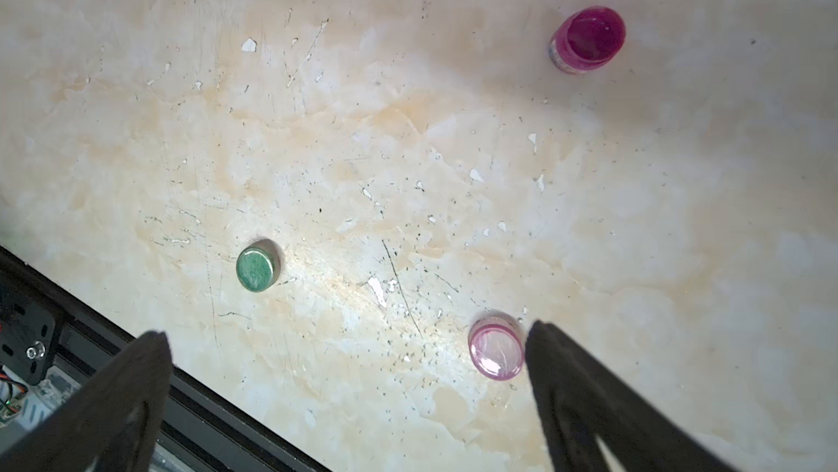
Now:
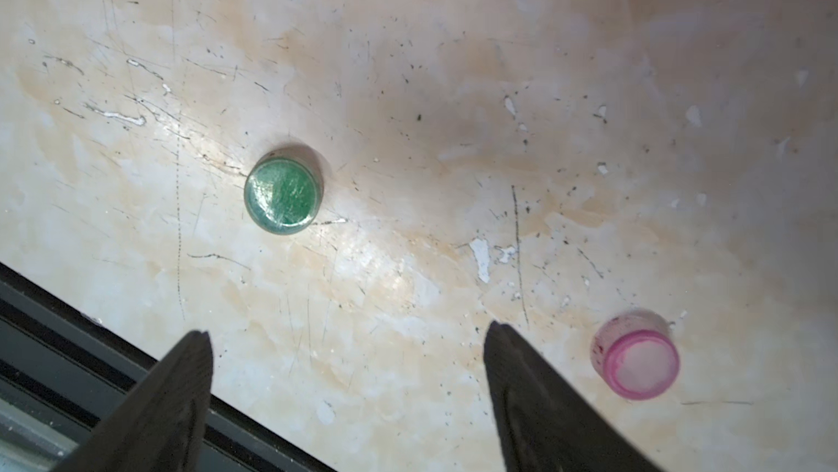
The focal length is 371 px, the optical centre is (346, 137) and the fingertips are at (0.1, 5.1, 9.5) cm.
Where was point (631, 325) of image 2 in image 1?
[484, 323]
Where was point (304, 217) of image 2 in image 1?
[267, 279]
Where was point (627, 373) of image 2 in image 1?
[488, 360]
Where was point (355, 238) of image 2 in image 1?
[302, 289]
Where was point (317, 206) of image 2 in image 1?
[275, 272]
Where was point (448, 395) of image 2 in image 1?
[384, 396]
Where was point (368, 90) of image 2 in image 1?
[291, 201]
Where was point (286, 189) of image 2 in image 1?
[255, 265]
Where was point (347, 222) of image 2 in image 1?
[296, 280]
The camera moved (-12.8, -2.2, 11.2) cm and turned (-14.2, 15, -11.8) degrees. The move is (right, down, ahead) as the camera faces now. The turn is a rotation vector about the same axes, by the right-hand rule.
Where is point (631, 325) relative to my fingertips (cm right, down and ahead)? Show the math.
In image 1: (484, 323)
Lens distortion: small
Corrected for the turn = (484, 323) rotated by (14.2, -15, 11.8) degrees = (348, 225)
Parallax in x = 348 - 631 = -283 px
Pixels from centre = 348 - 346 = 2 px
Depth = (focal length * move right - pixels from centre * move ahead) / parallax = (371 * (-12.8) - 2 * 11.2) / (-283) = (-4748.8 - 22.4) / (-283) = -4771.2 / (-283) = 16.9 cm
Right of the camera ~ 13.1 cm
Down from the camera ~ 8.0 cm
From the fingertips = (right, down, depth) - fingertips = (13.1, 8.0, 16.9) - (0.1, 5.1, 9.5) = (13.0, 2.9, 7.4) cm
Between the fingers? no
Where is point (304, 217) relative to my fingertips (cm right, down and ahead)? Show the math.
In image 1: (267, 279)
Lens distortion: small
Corrected for the turn = (267, 279) rotated by (14.2, -15, 11.8) degrees = (145, 160)
Parallax in x = 145 - 304 = -159 px
Pixels from centre = 145 - 346 = -201 px
Depth = (focal length * move right - pixels from centre * move ahead) / parallax = (371 * (-12.8) - (-201) * 11.2) / (-159) = (-4748.8 - (-2251.2)) / (-159) = -2497.6 / (-159) = 15.7 cm
Right of the camera ~ -1.8 cm
Down from the camera ~ 3.2 cm
From the fingertips = (right, down, depth) - fingertips = (-1.8, 3.2, 15.7) - (0.1, 5.1, 9.5) = (-1.9, -1.9, 6.2) cm
Between the fingers? no
